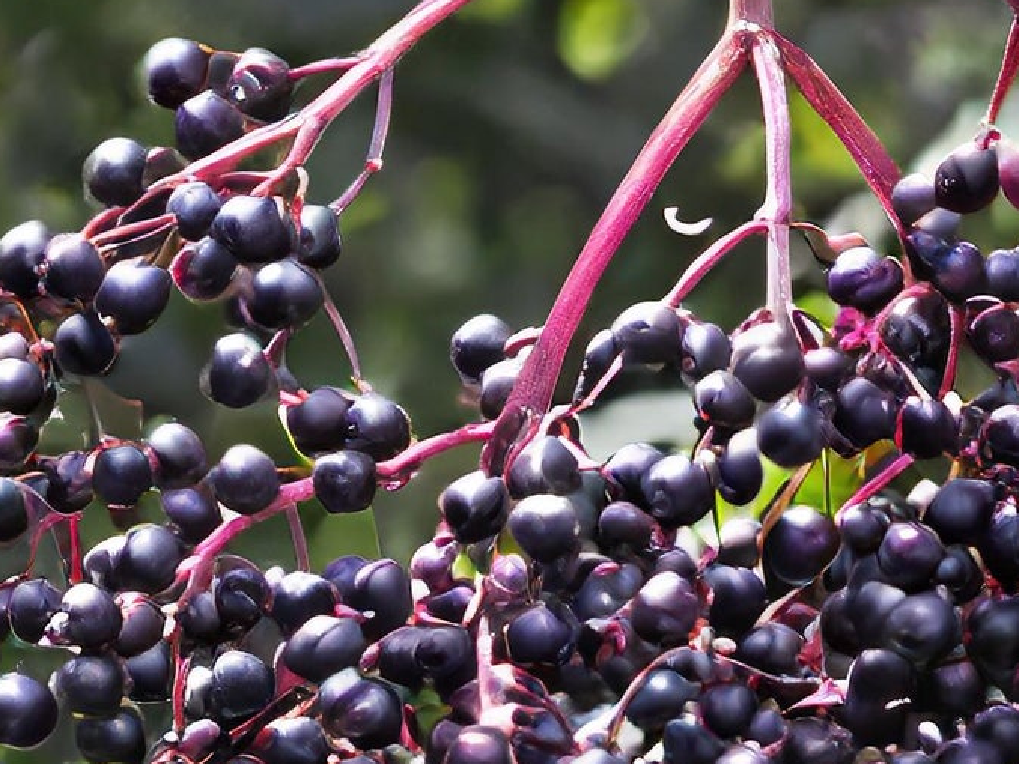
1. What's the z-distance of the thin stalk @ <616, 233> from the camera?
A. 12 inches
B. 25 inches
A.
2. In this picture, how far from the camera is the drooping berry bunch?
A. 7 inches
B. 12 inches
B.
